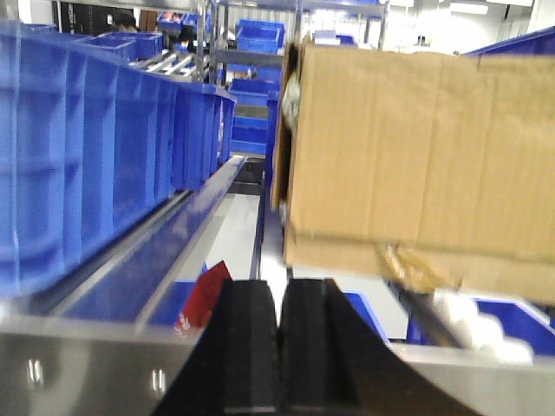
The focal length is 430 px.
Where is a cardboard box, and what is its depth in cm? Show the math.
Location: (421, 153)
Edge pixels: (412, 258), (424, 53)
Apparent size = √((424 − 412)² + (258 − 53)²) = 205 px
Actual size ≈ 16.4 cm
Depth = focal length × actual size ÷ apparent size = 430 × 16.4 ÷ 205 = 34.4 cm
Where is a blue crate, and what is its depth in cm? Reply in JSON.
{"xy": [538, 42], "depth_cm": 76.1}
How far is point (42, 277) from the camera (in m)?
0.275
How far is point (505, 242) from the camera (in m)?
0.342
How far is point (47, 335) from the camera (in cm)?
19.3
